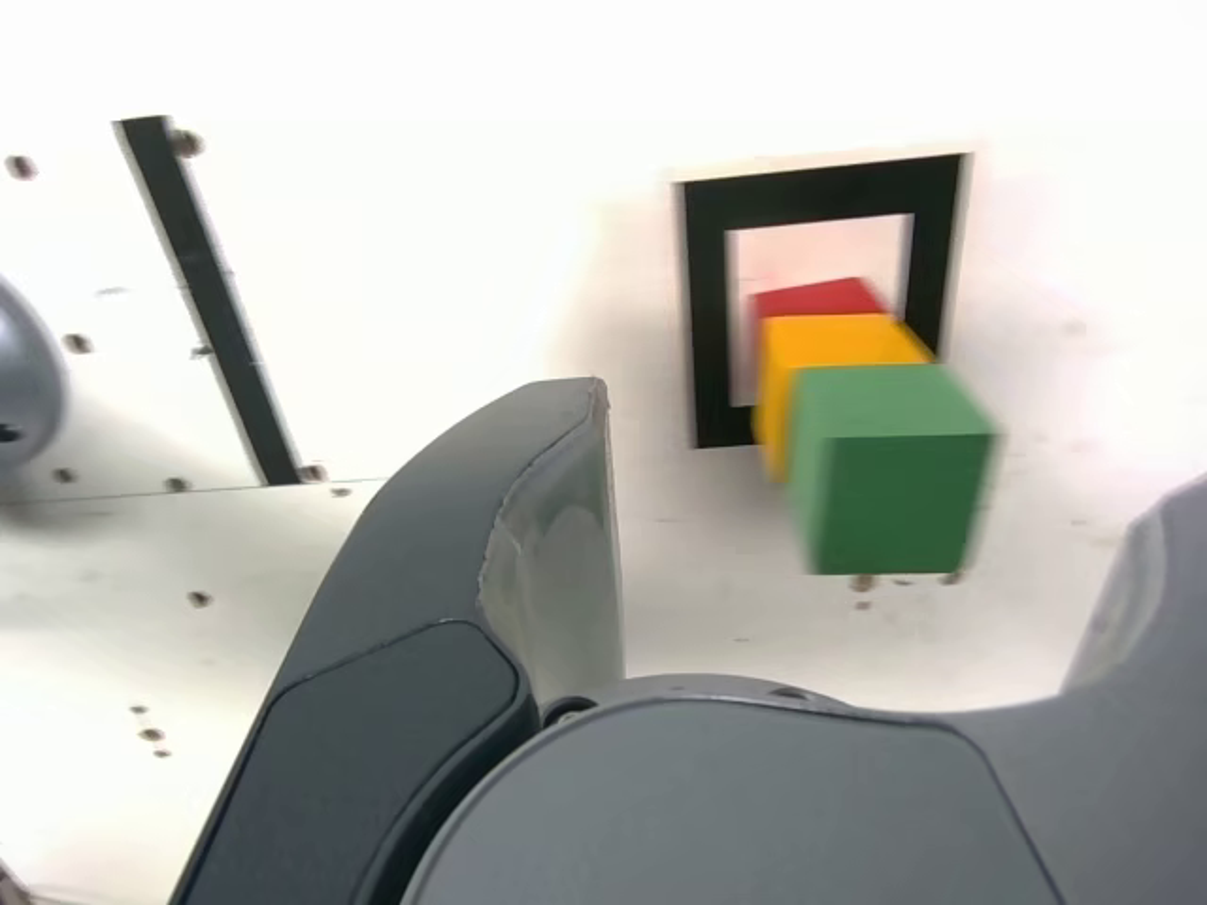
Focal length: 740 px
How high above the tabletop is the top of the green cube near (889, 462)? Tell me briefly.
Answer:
It reaches 12.0 cm.
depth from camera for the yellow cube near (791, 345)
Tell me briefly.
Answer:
About 21.6 cm from the camera.
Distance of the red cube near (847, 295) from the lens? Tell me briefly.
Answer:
25.9 cm.
